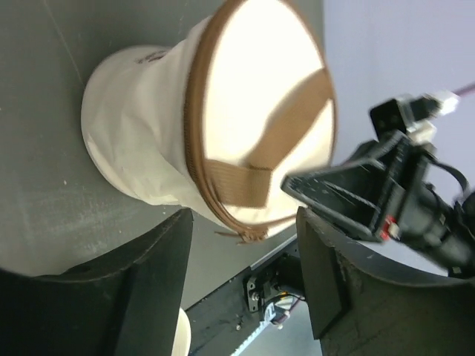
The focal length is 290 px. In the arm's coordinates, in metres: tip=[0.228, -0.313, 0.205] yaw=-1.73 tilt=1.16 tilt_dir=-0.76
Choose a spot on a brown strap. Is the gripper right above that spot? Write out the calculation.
Brown strap: pixel (240, 185)
Where the gripper would land: (204, 211)
Error right in the picture ≈ 0.022 m
Error up in the picture ≈ 0.014 m
Picture right, in the arm's axes = (cos(yaw), sin(yaw)) = (cos(-1.73), sin(-1.73)) = (-0.159, -0.987)
Picture up, in the arm's axes = (-sin(yaw), cos(yaw)) = (0.987, -0.159)
Move = error right * picture right + error up * picture up = 0.022 * (-0.159, -0.987) + 0.014 * (0.987, -0.159) = (0.010, -0.024) m
Target = tip + move = (0.228, -0.313) + (0.010, -0.024) = (0.238, -0.337) m
Distance to move = sqrt(0.010^2 + (-0.024)^2) = 0.026 m
Lined up (within 0.02 m)? 0.026 >= 0.02, so no
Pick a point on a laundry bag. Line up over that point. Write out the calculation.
Laundry bag: pixel (200, 125)
Where the gripper would land: (204, 211)
Error right in the picture ≈ -0.012 m
Error up in the picture ≈ 0.047 m
Picture right, in the arm's axes = (cos(yaw), sin(yaw)) = (cos(-1.73), sin(-1.73)) = (-0.159, -0.987)
Picture up, in the arm's axes = (-sin(yaw), cos(yaw)) = (0.987, -0.159)
Move = error right * picture right + error up * picture up = -0.012 * (-0.159, -0.987) + 0.047 * (0.987, -0.159) = (0.048, 0.004) m
Target = tip + move = (0.228, -0.313) + (0.048, 0.004) = (0.276, -0.309) m
Distance to move = sqrt(0.048^2 + 0.004^2) = 0.048 m
Lined up to begin with (within 0.02 m)? 0.048 >= 0.02, so no
